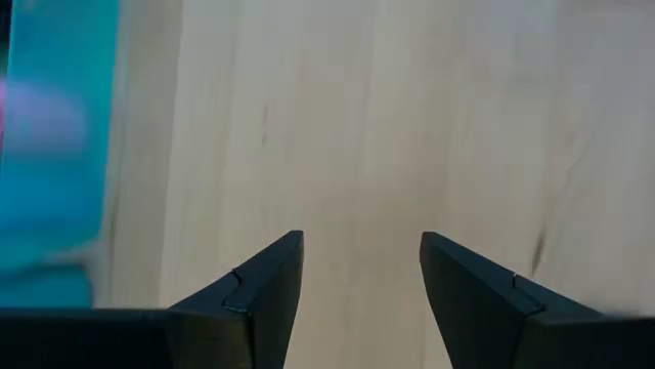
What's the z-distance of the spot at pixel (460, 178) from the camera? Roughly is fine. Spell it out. Eighteen centimetres.
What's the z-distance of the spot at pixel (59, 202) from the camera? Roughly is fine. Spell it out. Twenty-two centimetres.
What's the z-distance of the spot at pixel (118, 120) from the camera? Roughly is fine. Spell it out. Twenty-five centimetres.
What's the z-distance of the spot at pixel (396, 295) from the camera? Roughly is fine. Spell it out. Nineteen centimetres.
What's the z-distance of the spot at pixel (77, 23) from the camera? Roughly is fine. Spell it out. Twenty-two centimetres.
